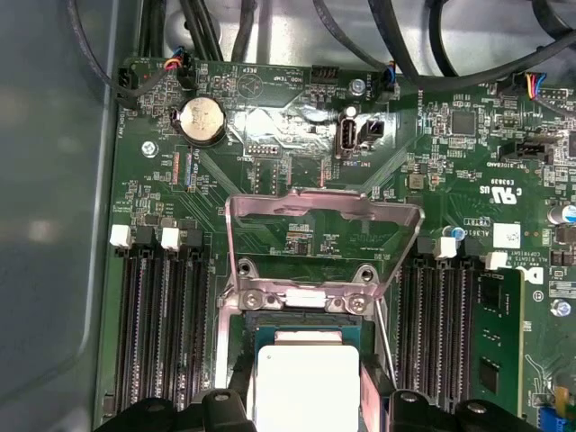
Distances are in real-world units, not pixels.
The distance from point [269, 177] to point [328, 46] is 7.9 centimeters.
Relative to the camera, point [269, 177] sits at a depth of 16.6 centimeters.
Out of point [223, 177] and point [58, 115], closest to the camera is point [58, 115].
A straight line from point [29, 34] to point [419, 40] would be 17.2 centimeters long.
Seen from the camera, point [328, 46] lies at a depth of 18.4 centimeters.
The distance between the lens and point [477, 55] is 18.6 centimeters.
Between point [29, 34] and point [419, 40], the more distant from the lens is point [419, 40].
